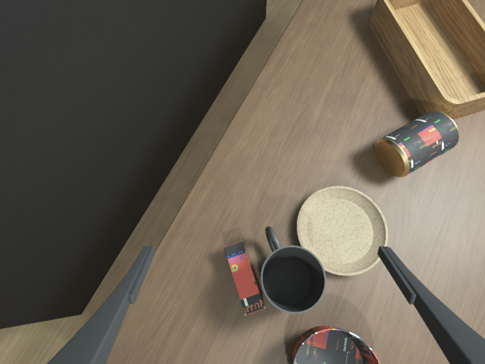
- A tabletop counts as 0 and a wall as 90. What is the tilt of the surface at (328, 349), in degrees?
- About 0°.
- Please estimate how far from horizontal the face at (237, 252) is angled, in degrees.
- About 0°.
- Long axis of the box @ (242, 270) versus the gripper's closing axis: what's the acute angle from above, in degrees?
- About 71°.
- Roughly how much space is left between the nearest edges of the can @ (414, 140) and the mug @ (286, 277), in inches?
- About 8 inches.
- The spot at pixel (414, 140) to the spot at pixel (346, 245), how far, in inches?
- About 8 inches.
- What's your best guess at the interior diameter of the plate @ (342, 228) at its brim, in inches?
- About 5 inches.
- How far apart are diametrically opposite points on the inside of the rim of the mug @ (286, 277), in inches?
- About 3 inches.
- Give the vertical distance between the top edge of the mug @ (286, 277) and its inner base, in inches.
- About 4 inches.
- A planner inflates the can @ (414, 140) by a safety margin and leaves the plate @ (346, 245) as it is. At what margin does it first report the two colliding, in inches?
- About 2 inches.
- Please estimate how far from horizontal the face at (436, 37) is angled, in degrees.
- About 0°.
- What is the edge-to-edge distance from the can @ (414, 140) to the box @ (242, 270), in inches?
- About 11 inches.
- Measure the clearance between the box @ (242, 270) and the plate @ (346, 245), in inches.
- About 3 inches.
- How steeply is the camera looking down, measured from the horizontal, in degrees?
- About 71°.
